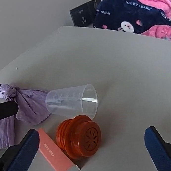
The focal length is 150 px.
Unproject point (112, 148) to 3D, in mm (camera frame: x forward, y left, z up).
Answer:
(150, -28, -67)

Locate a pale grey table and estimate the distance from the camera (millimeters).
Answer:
(140,76), 215 millimeters

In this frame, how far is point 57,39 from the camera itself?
1.308 ft

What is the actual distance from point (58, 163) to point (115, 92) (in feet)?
0.396

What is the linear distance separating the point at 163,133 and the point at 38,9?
0.429 m

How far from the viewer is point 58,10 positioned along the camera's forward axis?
438 mm

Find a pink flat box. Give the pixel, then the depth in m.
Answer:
[56,156], 0.139 m

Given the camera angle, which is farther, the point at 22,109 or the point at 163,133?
the point at 22,109

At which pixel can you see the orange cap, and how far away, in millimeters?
(80,136), 128 millimeters

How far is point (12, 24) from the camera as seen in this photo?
13.81 inches

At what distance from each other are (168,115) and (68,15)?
444 mm

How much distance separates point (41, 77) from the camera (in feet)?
0.922

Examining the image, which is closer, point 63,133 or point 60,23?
point 63,133

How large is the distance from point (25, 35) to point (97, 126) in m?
0.357

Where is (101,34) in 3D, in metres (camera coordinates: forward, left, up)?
(0.349, -0.037, 0.123)

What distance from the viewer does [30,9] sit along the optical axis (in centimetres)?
37.1

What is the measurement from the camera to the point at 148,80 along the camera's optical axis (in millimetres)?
206

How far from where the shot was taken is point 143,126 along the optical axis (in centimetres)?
15.8

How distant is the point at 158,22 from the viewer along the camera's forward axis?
38.2 cm
